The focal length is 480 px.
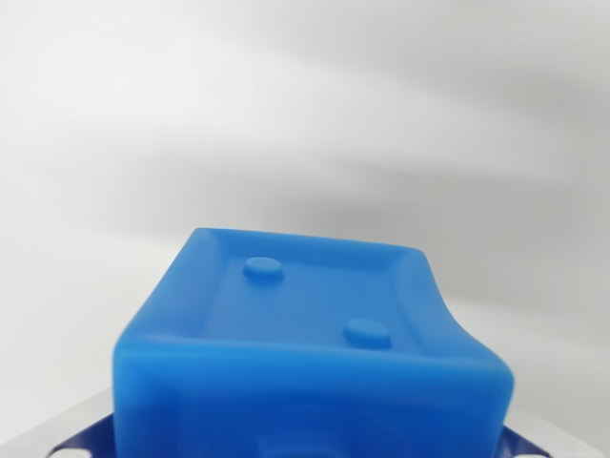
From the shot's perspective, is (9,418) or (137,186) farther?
(9,418)

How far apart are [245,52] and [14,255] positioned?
13.2 centimetres

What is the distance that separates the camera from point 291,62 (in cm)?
18.7

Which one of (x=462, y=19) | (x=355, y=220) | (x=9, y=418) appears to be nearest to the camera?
(x=462, y=19)

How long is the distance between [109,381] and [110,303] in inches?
1.59

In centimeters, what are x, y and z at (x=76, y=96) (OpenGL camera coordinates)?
(-9.3, 5.2, -19.1)

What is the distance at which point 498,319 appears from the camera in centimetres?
21.9

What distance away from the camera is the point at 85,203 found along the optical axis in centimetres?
20.4

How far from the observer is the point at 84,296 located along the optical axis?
0.709 feet

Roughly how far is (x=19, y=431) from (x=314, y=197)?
18.7cm

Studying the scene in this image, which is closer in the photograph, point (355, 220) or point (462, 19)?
point (462, 19)

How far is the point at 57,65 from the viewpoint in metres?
0.187

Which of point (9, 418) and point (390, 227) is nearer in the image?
point (390, 227)

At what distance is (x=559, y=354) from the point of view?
8.82 inches

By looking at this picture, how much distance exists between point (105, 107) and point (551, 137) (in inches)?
7.01

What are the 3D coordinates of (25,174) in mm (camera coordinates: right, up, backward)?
(-118, 23, -200)

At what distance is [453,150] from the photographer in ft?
0.645

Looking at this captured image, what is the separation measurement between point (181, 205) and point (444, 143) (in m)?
0.112

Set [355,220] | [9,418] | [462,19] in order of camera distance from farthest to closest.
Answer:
[9,418] → [355,220] → [462,19]

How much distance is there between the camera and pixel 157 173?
0.200 meters

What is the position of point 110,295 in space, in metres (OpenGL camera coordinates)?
(-0.090, -0.029, -0.216)

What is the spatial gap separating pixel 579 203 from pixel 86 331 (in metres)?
0.223

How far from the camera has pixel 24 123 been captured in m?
0.194
